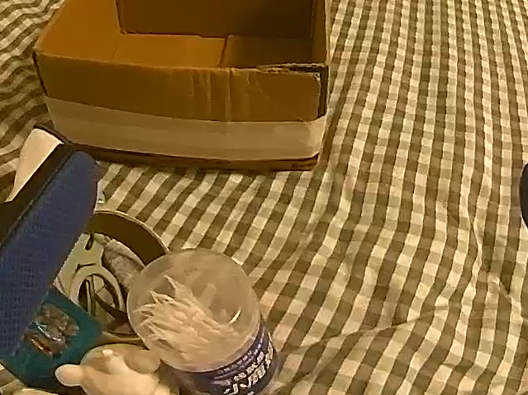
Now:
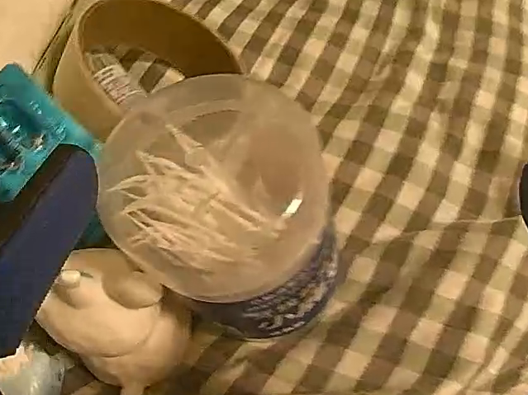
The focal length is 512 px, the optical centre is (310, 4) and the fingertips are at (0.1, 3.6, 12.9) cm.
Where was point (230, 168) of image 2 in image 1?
[204, 301]
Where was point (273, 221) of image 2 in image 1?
[228, 327]
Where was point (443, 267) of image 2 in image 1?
[343, 357]
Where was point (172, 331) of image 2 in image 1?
[168, 394]
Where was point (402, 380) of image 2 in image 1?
out of view
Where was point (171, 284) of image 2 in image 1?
[165, 358]
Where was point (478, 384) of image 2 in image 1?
out of view
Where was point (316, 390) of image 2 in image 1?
out of view
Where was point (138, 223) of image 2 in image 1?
[151, 329]
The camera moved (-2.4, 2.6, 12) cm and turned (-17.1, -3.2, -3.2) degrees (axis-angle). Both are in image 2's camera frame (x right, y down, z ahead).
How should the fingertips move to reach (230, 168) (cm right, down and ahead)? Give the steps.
Same point in image 1: (204, 301)
Lens distortion: too large to triangulate
Depth ≈ 12.7 cm
Right of the camera ≈ -2.1 cm
Down from the camera ≈ 4.3 cm
Offset = (right, down, depth) − fingertips = (-2.1, 4.3, 12.7) − (0.1, 3.6, 12.9) = (-2.2, 0.7, -0.2) cm
Between the fingers? maybe
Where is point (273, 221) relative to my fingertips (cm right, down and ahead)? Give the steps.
Same point in image 1: (228, 327)
Lens distortion: too large to triangulate
Depth ≈ 12.2 cm
Right of the camera ≈ -1.0 cm
Down from the camera ≈ 5.6 cm
Offset = (right, down, depth) − fingertips = (-1.0, 5.6, 12.2) − (0.1, 3.6, 12.9) = (-1.1, 2.0, -0.7) cm
Between the fingers? maybe
